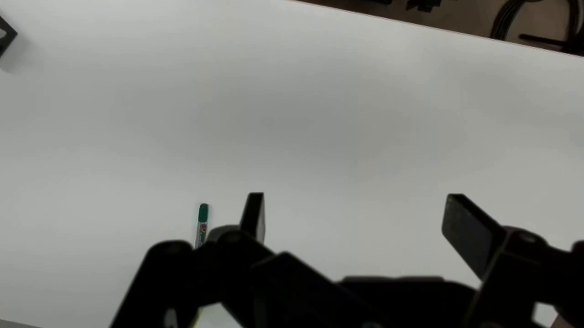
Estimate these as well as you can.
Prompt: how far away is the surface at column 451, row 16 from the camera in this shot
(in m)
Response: 1.192

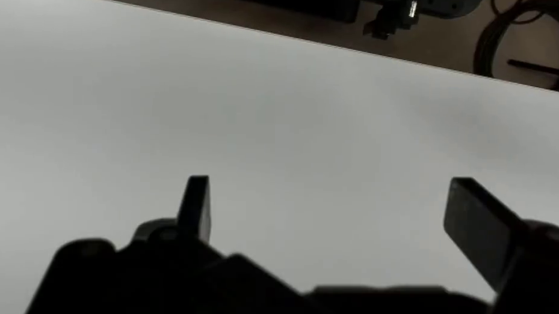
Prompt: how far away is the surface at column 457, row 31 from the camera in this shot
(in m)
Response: 1.340

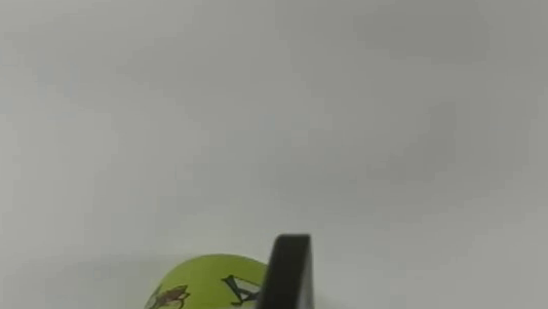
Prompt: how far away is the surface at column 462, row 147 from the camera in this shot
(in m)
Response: 0.329

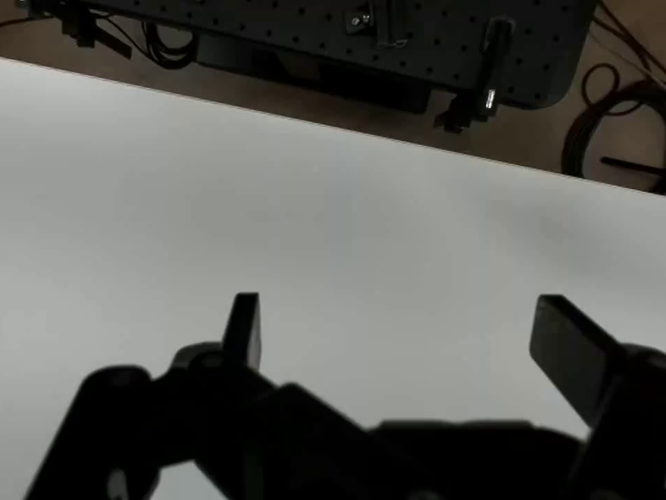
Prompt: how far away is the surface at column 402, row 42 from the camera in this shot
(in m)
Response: 0.740

